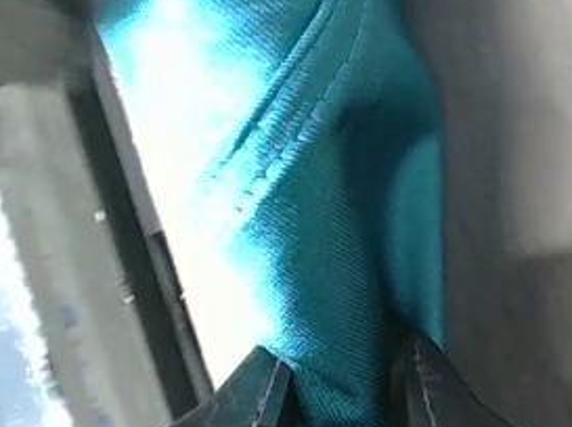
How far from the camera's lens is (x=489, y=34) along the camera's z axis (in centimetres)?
12.0

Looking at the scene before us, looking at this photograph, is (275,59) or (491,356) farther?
(491,356)

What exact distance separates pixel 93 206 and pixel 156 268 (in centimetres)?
2.9

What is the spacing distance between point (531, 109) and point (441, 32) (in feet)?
0.068

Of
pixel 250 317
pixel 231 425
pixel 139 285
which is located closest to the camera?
pixel 231 425

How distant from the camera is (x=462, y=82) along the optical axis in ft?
0.415

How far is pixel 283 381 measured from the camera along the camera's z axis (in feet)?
0.373

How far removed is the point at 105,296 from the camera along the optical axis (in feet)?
0.939

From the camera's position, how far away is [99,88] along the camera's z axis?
0.897 ft

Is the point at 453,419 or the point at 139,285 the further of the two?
the point at 139,285

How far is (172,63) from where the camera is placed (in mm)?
113

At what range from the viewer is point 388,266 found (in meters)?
0.120

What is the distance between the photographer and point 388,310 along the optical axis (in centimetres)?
12.2

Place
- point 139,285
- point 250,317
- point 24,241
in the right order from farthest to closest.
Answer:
1. point 24,241
2. point 139,285
3. point 250,317

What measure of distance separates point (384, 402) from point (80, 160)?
0.590 ft

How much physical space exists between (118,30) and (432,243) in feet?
0.185

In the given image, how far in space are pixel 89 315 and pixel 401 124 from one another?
0.688ft

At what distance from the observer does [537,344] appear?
12.6cm

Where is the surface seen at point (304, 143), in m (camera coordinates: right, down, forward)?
(0.003, -0.009, 0.108)

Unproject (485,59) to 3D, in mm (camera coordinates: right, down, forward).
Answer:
(30, -23, 121)

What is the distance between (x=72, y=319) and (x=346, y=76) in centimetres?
23.4

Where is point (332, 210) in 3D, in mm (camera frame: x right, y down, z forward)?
(6, 0, 112)
